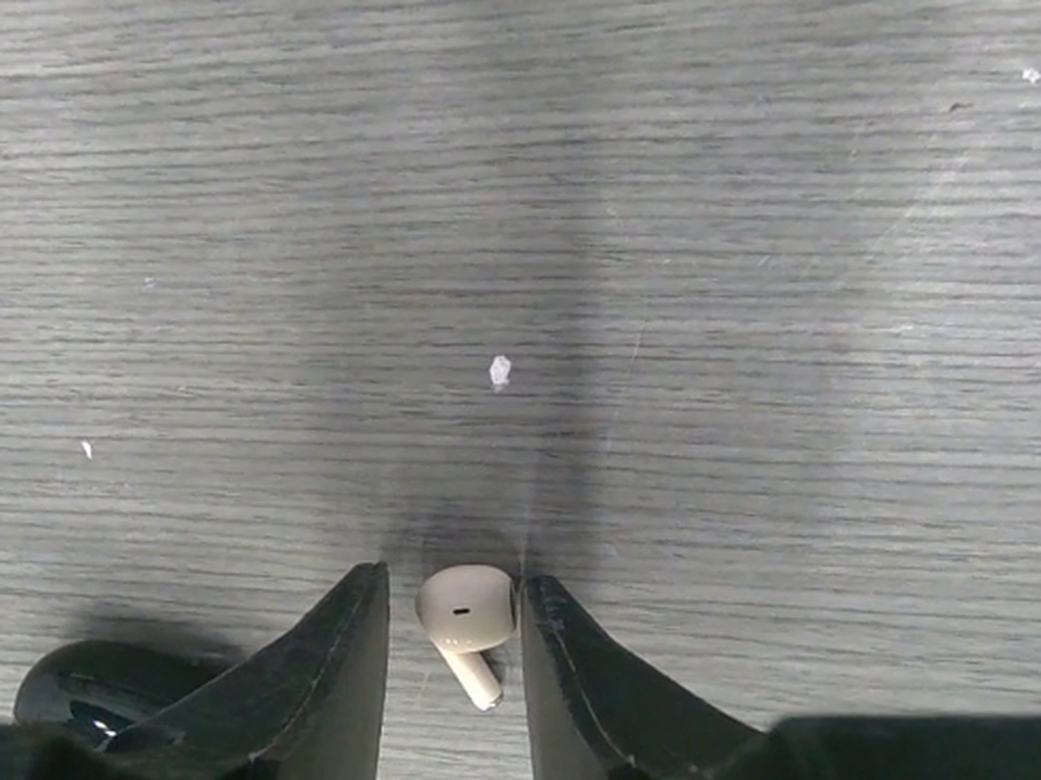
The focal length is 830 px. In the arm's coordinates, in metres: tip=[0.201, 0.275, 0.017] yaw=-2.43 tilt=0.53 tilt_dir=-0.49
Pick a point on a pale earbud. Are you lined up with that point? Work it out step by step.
Pale earbud: at (466, 601)
Where the gripper would land: (451, 593)
Error right in the picture ≈ 0.004 m
Error up in the picture ≈ 0.000 m
Picture right, in the arm's axes = (cos(yaw), sin(yaw)) = (cos(-2.43), sin(-2.43)) = (-0.757, -0.653)
Picture up, in the arm's axes = (-sin(yaw), cos(yaw)) = (0.653, -0.757)
Move = error right × picture right + error up × picture up = 0.004 × (-0.757, -0.653) + 0.000 × (0.653, -0.757) = (-0.003, -0.003) m
Target = tip + move = (0.201, 0.275) + (-0.003, -0.003) = (0.198, 0.272) m
Distance to move = √((-0.003)² + (-0.003)²) = 0.004 m
Lined up (within 0.02 m)? 0.004 < 0.02, so yes
